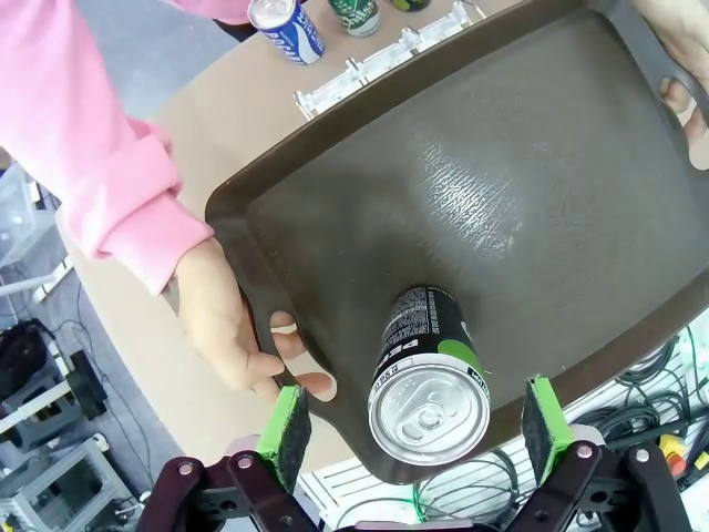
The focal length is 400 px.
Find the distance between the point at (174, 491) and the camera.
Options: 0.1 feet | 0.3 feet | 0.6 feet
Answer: 0.3 feet
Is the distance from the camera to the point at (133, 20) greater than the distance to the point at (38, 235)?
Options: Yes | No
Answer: No
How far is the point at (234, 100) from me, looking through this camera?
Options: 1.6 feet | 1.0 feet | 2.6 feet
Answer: 1.6 feet
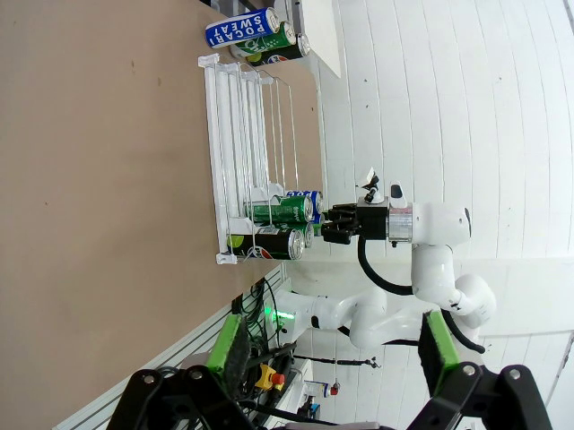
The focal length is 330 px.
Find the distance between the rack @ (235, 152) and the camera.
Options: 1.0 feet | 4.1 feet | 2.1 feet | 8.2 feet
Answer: 2.1 feet
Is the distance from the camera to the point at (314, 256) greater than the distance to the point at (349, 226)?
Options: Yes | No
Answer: Yes
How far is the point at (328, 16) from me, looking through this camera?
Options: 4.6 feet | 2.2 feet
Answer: 4.6 feet
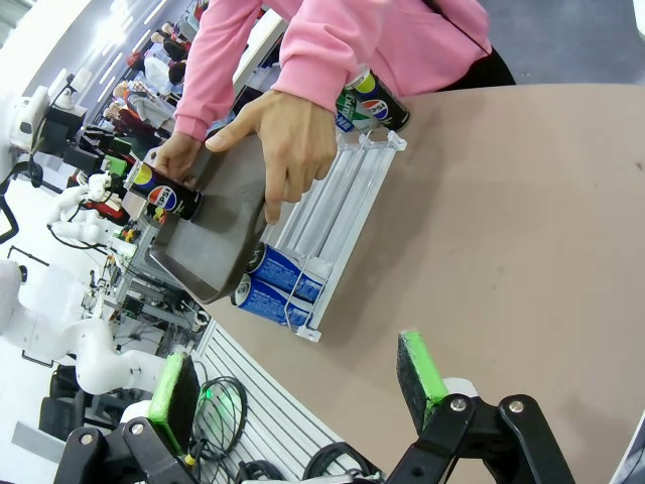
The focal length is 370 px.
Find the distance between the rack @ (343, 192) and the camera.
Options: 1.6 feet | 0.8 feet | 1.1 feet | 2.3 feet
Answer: 2.3 feet
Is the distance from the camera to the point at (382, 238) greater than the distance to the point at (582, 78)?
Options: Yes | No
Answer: No
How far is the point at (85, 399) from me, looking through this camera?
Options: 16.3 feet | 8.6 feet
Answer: 8.6 feet
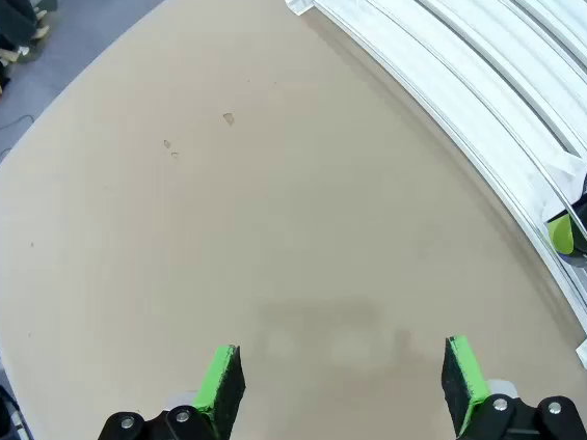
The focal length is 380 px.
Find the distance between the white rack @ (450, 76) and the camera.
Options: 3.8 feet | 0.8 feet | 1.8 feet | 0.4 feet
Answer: 0.8 feet
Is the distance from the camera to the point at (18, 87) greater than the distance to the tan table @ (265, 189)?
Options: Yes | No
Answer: Yes
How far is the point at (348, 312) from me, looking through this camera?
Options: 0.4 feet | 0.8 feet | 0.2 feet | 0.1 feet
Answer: 0.8 feet
